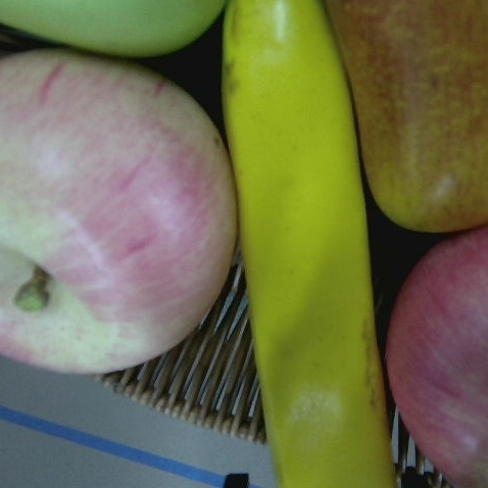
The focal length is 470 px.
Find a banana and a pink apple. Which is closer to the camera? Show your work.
Banana: pixel (302, 254), depth ~ 12.0 cm
Pink apple: pixel (89, 212), depth ~ 9.5 cm
Compare the depths: 9.5 < 12.0
Answer: pink apple
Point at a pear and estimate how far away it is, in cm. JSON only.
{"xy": [466, 99], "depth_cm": 9.2}
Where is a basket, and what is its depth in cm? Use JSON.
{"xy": [202, 396], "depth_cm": 17.0}
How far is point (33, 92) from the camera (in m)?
0.095
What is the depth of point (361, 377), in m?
0.129
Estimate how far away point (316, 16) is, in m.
0.103
